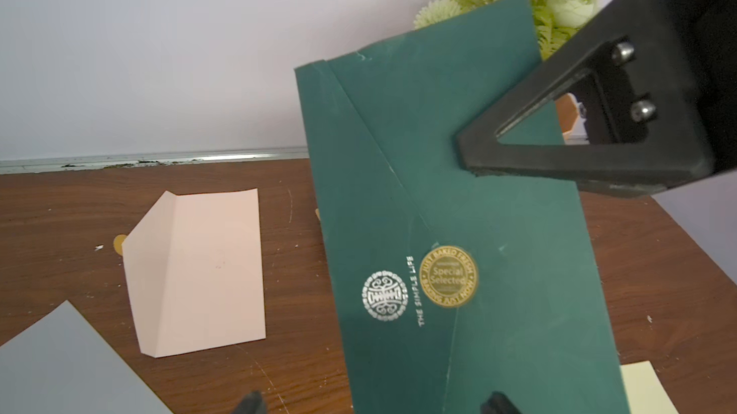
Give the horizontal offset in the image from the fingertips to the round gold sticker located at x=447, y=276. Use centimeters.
Right: 3.4 cm

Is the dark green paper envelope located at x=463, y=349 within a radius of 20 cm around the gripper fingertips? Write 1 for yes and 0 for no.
1

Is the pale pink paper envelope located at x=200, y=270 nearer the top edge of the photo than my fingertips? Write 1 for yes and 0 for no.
1

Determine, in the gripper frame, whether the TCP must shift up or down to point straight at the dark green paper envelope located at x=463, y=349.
Down

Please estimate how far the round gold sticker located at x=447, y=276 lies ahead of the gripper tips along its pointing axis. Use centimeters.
5.8 cm

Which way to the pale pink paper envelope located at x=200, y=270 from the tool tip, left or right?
Left

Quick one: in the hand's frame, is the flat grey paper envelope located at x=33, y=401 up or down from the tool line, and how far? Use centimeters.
Down: 20.2 cm

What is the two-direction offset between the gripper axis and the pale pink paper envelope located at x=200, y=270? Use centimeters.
Left: 20.7 cm; down: 16.4 cm

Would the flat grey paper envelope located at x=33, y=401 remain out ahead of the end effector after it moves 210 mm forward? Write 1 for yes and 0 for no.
0

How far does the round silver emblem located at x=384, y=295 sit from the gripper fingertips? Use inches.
2.3 in

